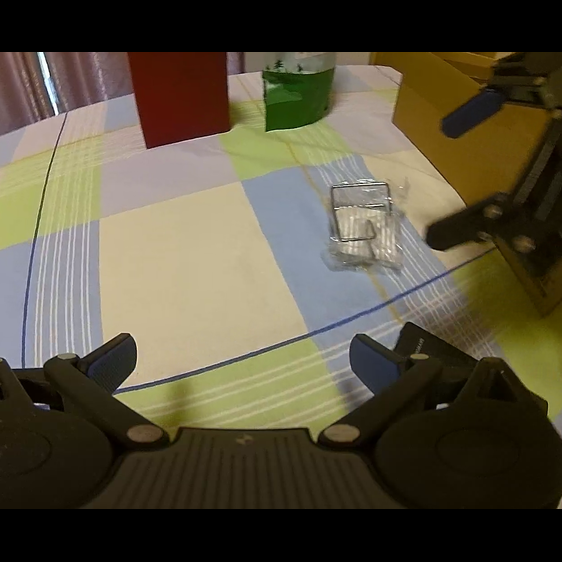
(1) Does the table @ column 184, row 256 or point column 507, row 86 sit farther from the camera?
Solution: the table @ column 184, row 256
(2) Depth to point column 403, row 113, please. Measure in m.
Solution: 0.407 m
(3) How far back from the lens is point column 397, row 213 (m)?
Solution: 0.324 m
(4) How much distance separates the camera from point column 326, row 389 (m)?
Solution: 0.222 m
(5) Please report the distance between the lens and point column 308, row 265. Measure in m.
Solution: 0.281 m
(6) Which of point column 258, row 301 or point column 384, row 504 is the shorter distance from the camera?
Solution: point column 384, row 504
